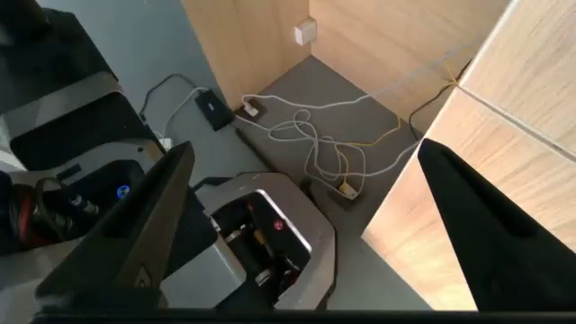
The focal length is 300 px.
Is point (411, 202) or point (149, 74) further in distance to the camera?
point (149, 74)

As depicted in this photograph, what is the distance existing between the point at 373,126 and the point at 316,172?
11.42 inches

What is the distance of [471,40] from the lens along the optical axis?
0.738 m

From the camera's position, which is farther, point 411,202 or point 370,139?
point 370,139

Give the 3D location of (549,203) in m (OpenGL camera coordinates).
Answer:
(0.253, -0.041, -0.286)

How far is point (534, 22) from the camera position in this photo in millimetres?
194

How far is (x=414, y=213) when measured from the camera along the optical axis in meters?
0.538

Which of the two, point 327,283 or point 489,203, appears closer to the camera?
point 489,203

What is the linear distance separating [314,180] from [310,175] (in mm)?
25

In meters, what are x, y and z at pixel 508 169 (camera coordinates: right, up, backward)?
(0.221, -0.008, -0.295)

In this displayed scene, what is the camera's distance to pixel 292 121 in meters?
1.255

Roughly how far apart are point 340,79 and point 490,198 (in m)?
1.252

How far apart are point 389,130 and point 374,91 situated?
171 mm

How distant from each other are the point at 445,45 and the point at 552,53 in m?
0.699

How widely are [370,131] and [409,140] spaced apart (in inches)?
5.75

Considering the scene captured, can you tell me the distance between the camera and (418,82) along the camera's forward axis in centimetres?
96.2

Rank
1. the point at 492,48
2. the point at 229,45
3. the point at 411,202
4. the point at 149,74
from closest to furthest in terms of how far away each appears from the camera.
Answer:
the point at 492,48 → the point at 411,202 → the point at 229,45 → the point at 149,74

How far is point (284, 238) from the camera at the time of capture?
90.9 centimetres

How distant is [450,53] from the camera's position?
2.650 feet

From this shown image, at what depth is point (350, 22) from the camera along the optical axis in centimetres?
102.4

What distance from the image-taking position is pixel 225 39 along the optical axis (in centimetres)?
101.2

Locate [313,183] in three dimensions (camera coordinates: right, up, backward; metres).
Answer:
(0.099, -0.082, -1.140)

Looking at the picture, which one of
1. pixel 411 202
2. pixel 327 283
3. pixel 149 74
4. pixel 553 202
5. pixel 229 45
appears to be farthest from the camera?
pixel 149 74
